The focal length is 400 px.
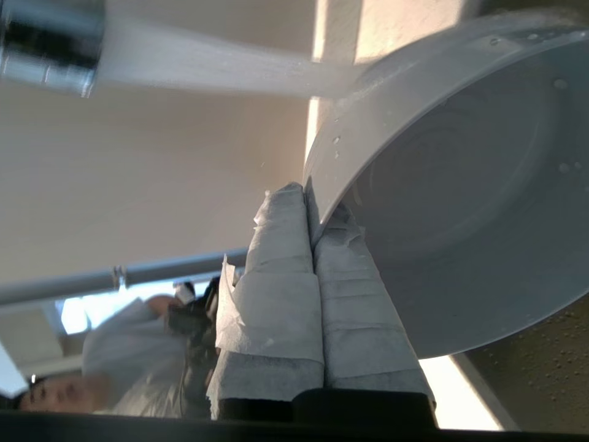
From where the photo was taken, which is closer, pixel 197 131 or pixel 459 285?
pixel 459 285

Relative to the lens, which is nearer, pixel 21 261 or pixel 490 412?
pixel 490 412

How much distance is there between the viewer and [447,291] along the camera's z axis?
7.86 inches

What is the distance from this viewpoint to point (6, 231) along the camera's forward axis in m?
0.467

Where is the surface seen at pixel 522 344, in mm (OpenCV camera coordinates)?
(209, 114, 375)

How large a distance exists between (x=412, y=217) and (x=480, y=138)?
46 millimetres

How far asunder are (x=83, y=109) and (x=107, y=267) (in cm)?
23.3

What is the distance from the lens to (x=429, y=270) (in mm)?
205

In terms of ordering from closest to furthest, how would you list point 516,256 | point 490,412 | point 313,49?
point 516,256, point 490,412, point 313,49

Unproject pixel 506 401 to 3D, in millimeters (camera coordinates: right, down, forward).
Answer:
(174, 148, 334)

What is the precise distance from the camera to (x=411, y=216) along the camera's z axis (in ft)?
0.652

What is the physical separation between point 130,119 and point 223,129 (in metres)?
0.111

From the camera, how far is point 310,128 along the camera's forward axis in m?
0.538

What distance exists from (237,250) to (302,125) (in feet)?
0.707

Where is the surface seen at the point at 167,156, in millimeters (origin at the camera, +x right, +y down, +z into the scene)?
(-159, -81, 484)

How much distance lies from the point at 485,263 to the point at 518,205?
0.102 ft

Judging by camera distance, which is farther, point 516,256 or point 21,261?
point 21,261

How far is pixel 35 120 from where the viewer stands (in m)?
0.405

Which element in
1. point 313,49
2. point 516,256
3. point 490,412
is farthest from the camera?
point 313,49

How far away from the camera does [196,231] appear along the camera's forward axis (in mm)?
565

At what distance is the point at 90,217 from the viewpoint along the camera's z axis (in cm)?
49.3

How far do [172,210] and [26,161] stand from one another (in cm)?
18.1

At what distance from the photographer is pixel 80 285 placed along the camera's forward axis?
550 millimetres
